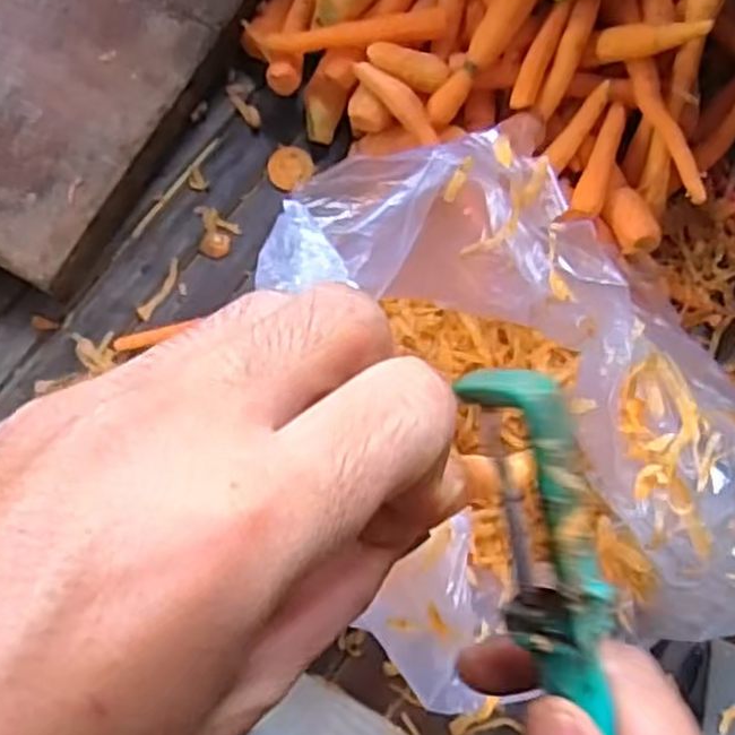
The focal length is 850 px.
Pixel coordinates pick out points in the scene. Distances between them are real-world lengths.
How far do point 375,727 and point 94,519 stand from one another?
10.37 inches

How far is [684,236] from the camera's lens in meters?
0.414

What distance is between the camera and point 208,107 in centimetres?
42.9

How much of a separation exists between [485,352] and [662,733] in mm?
215

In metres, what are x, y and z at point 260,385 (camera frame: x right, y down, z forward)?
(-0.018, 0.003, 0.144)

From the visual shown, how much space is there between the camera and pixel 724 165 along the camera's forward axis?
0.417 m

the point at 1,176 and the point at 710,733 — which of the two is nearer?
the point at 710,733

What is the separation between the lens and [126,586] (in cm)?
12.3

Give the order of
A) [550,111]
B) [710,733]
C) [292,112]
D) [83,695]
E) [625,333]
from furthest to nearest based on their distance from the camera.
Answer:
1. [292,112]
2. [550,111]
3. [710,733]
4. [625,333]
5. [83,695]

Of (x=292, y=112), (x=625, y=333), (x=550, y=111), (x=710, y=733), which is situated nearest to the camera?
(x=625, y=333)

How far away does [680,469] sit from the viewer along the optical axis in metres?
0.263

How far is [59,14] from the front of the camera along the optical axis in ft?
1.319

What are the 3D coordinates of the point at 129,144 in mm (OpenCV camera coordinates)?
(-106, -100, 389)

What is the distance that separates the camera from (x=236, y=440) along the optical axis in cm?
13.6

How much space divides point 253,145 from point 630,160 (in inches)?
7.32

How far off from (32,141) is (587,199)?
0.251 metres

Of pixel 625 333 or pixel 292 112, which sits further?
pixel 292 112

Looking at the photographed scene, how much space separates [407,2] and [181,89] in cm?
11.2

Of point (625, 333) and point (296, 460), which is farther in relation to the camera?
point (625, 333)

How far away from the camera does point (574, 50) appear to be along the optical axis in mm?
376

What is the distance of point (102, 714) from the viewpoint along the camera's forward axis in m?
0.123

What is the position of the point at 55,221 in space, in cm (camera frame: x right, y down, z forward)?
(-13.5, -6.4, 38.0)

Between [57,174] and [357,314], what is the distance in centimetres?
27.7
